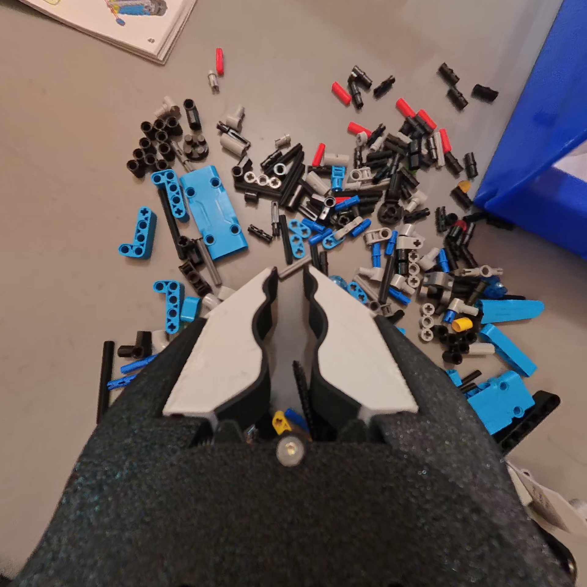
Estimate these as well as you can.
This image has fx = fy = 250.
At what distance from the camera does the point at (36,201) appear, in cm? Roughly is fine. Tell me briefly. The point at (36,201) sits 15 centimeters from the camera.
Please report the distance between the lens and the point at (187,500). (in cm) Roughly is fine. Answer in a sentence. Relative to the camera, the point at (187,500) sits at a depth of 4 centimeters.
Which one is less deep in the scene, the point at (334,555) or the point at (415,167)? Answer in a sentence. Of the two, the point at (334,555) and the point at (415,167), the one nearest the camera is the point at (334,555).
